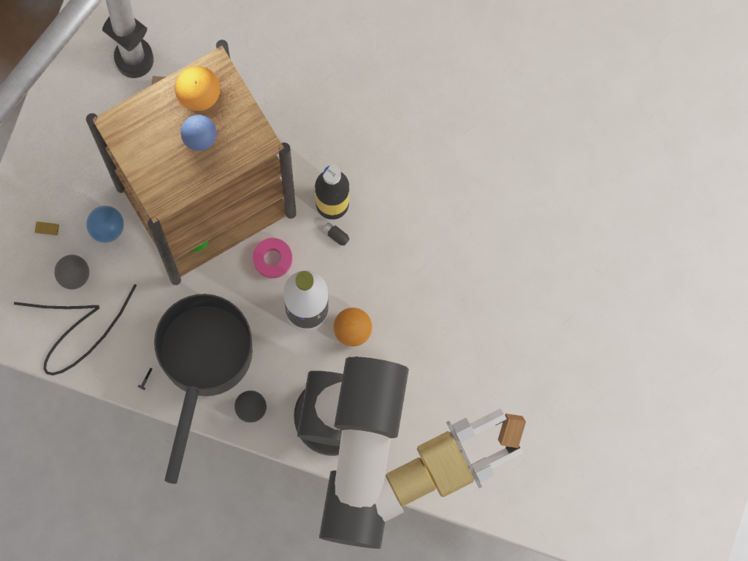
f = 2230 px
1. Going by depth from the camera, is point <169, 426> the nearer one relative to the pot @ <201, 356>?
No.
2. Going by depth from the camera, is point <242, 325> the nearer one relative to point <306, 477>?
Yes.
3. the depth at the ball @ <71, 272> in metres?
3.92 metres.
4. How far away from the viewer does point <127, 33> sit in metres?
3.84 metres.
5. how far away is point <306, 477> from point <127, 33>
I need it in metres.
1.36 metres.
